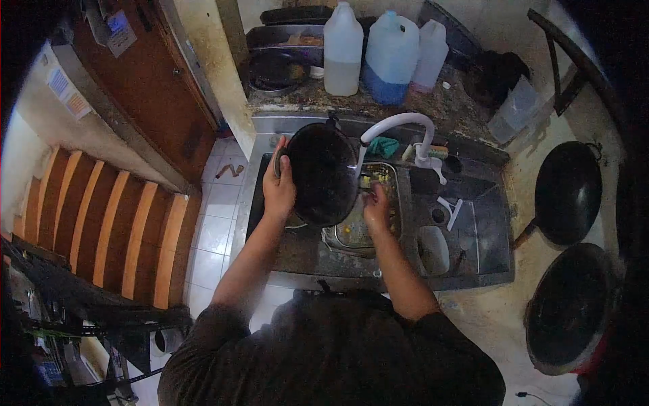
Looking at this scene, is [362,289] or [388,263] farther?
[362,289]

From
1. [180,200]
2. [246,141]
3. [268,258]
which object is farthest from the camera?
[180,200]

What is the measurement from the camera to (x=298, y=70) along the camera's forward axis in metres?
0.603

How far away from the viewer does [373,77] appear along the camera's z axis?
0.563m

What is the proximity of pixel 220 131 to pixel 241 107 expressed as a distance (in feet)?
4.023

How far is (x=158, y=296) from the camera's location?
110.5 centimetres

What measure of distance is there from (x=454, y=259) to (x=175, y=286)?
6.015ft

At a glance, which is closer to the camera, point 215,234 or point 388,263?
point 388,263

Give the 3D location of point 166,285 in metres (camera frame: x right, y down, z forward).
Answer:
(-1.140, 0.569, 1.193)

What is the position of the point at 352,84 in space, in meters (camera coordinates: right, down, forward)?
(0.117, -0.404, 0.576)

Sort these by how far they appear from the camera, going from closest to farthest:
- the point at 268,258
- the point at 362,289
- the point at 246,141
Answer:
the point at 268,258
the point at 362,289
the point at 246,141

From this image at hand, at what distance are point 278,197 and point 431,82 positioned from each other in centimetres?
71.1

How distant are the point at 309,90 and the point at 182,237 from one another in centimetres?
144.7

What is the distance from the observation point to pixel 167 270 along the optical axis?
122.9cm

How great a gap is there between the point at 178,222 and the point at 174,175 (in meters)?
0.364

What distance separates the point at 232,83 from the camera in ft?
1.861

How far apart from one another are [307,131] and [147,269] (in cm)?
151.0

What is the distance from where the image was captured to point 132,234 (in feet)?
3.747

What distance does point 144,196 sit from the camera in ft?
4.073

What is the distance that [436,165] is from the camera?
1.810ft

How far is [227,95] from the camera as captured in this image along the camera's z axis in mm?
625

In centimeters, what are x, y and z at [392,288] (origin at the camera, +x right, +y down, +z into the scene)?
(17.1, 17.8, 42.6)

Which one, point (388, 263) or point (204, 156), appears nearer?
point (388, 263)
